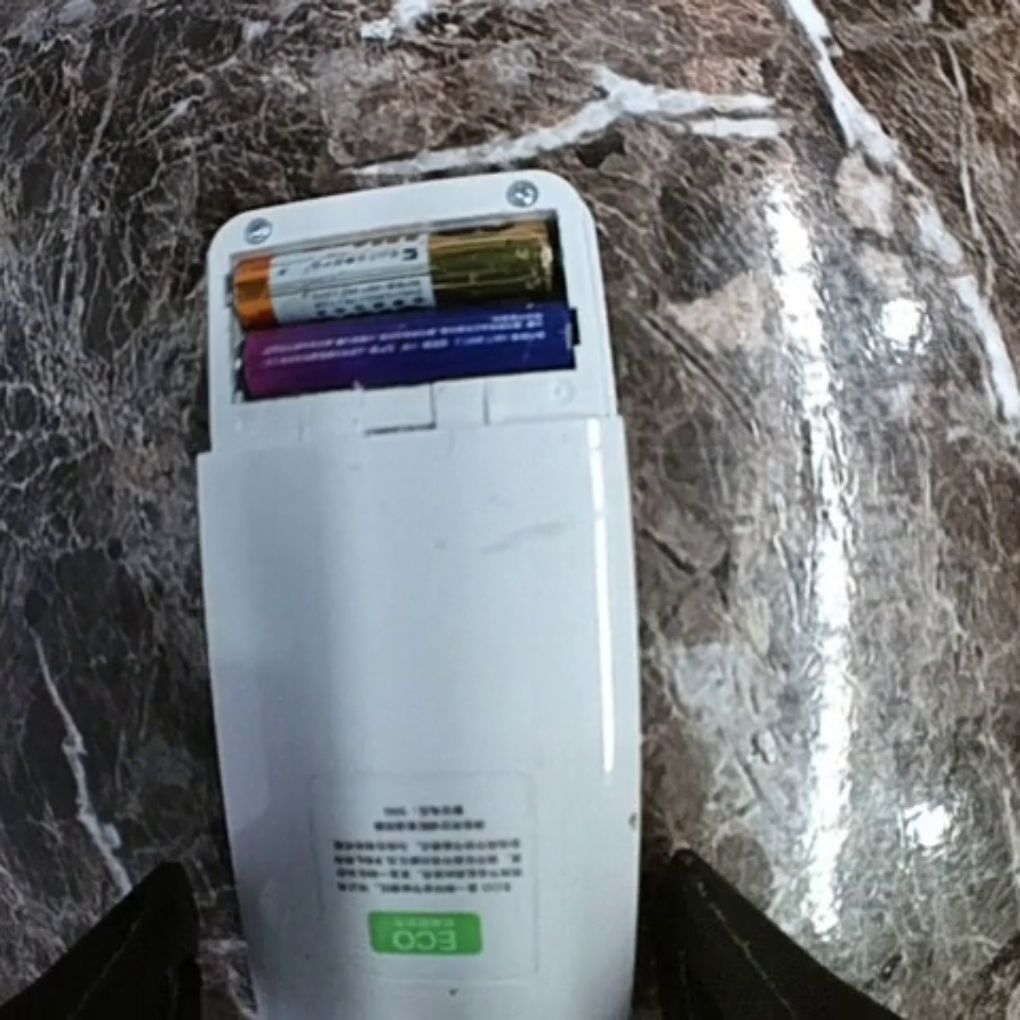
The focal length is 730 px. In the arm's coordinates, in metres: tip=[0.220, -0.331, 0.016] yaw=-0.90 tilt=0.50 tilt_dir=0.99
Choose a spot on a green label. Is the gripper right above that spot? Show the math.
Green label: at (398, 933)
Going straight down, the gripper lands at: (429, 899)
Error right in the image: about -0.003 m
Error up in the image: about -0.002 m
Image right, in the arm's axes = (cos(yaw), sin(yaw)) = (cos(-0.90), sin(-0.90)) = (0.622, -0.783)
Image up, in the arm's axes = (-sin(yaw), cos(yaw)) = (0.783, 0.622)
Move = error right * image right + error up * image up = -0.003 * (0.622, -0.783) + (-0.002) * (0.783, 0.622) = (-0.003, 0.001) m
New position = tip + move = (0.220, -0.331) + (-0.003, 0.001) = (0.217, -0.330) m
Distance to move = sqrt((-0.003)^2 + 0.001^2) = 0.003 m
Lined up (within 0.02 m)? 0.003 < 0.02, so yes
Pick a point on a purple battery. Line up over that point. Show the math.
Purple battery: at (413, 349)
Going straight down, the gripper lands at: (429, 899)
Error right in the image: about 0.000 m
Error up in the image: about 0.074 m
Image right, in the arm's axes = (cos(yaw), sin(yaw)) = (cos(-0.90), sin(-0.90)) = (0.622, -0.783)
Image up, in the arm's axes = (-sin(yaw), cos(yaw)) = (0.783, 0.622)
Move = error right * image right + error up * image up = 0.000 * (0.622, -0.783) + 0.074 * (0.783, 0.622) = (0.058, 0.046) m
New position = tip + move = (0.220, -0.331) + (0.058, 0.046) = (0.278, -0.285) m
Distance to move = sqrt(0.058^2 + 0.046^2) = 0.074 m
Already lined up (within 0.02 m)? 0.074 >= 0.02, so no
